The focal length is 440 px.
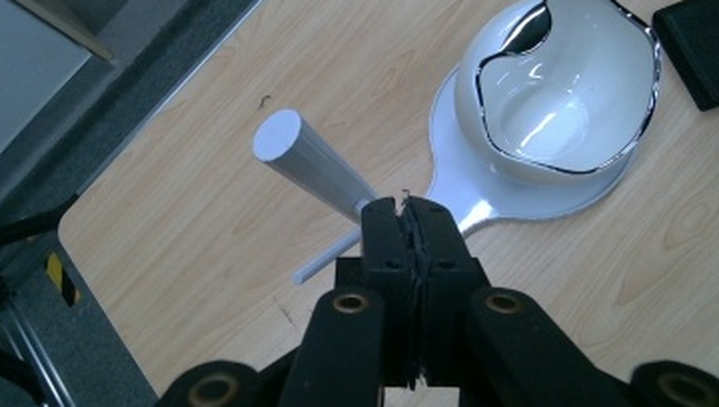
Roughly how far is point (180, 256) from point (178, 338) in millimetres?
91

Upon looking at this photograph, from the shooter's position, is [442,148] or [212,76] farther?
[212,76]

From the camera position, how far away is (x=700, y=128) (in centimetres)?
32.0

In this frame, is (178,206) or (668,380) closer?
(668,380)

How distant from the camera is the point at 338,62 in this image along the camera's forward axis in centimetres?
48.5

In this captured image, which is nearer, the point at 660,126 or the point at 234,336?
the point at 660,126

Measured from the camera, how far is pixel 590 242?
34.4cm

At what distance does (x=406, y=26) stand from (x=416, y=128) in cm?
11.2

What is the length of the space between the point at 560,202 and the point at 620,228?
4.7cm

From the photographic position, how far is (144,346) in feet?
1.626

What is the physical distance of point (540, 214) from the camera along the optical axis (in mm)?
363

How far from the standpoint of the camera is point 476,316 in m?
0.070

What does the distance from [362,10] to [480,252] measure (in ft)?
0.961

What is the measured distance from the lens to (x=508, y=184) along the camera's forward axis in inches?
14.93

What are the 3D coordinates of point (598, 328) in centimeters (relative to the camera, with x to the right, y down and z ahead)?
(18.5, 9.7, 33.3)

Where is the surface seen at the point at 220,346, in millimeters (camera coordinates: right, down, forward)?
(-147, 151, 455)

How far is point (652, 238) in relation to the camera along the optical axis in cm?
32.4
